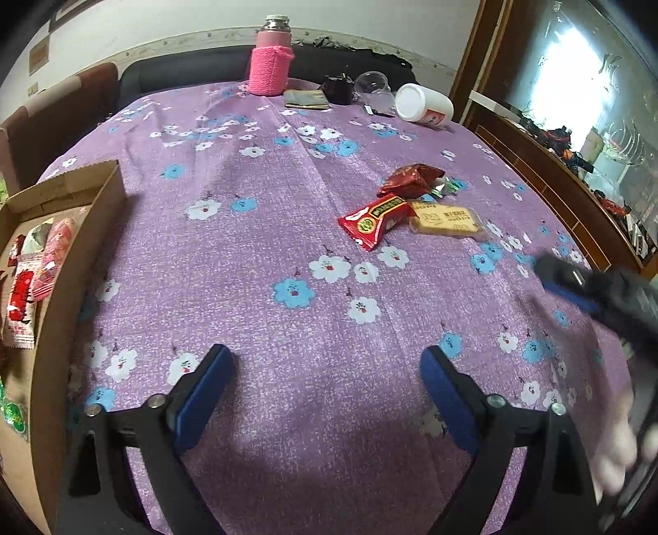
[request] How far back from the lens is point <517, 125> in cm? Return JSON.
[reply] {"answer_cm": 77.3}
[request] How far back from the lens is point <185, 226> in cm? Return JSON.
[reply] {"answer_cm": 16.4}
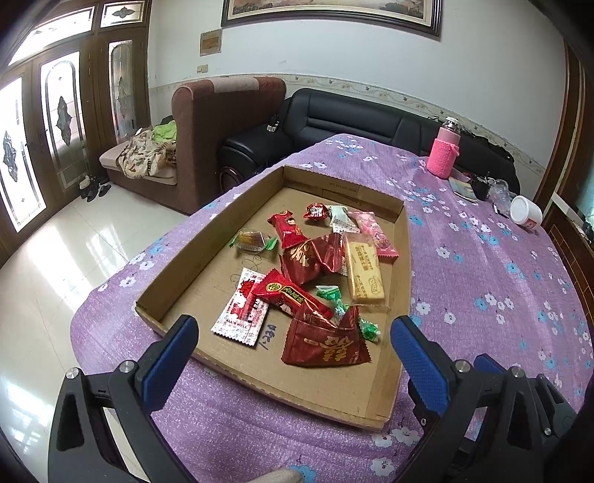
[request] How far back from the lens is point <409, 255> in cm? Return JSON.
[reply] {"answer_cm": 23.1}
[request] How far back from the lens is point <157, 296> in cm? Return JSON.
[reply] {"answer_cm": 17.4}
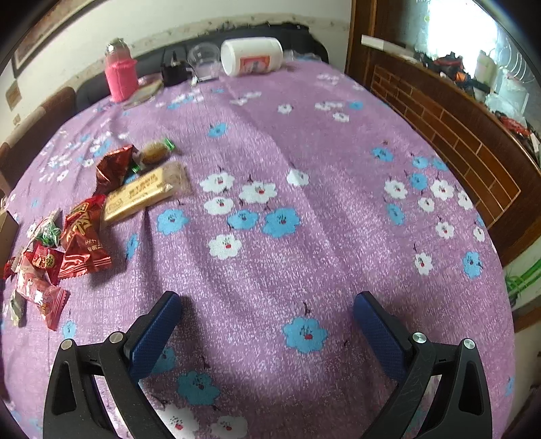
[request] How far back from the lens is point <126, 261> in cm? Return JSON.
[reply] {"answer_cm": 12.5}
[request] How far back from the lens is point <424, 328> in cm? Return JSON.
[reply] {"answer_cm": 9.7}
